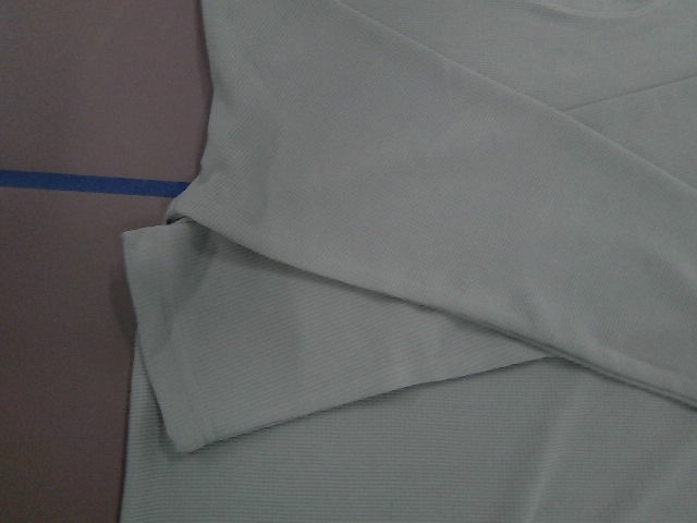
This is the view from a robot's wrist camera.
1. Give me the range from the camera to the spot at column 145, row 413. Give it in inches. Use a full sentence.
The spot at column 145, row 413 sits 10.4 in from the camera.
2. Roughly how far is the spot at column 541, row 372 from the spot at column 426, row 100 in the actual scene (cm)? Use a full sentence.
From the spot at column 541, row 372 to the spot at column 426, row 100 it is 18.2 cm.
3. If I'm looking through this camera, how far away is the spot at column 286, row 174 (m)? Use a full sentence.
The distance from the camera to the spot at column 286, row 174 is 0.306 m.
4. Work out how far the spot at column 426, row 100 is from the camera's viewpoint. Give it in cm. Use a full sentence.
In camera coordinates, the spot at column 426, row 100 has a depth of 32.6 cm.
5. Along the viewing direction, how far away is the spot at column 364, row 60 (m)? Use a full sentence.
The spot at column 364, row 60 has a depth from the camera of 0.328 m.
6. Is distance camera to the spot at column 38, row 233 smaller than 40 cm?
Yes
